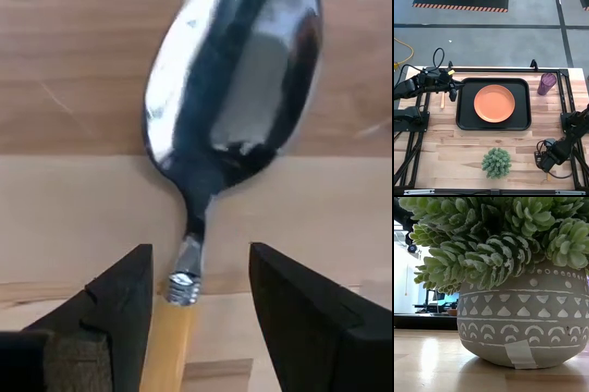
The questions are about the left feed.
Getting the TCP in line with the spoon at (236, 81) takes 0 inches to the right and 2 inches up.
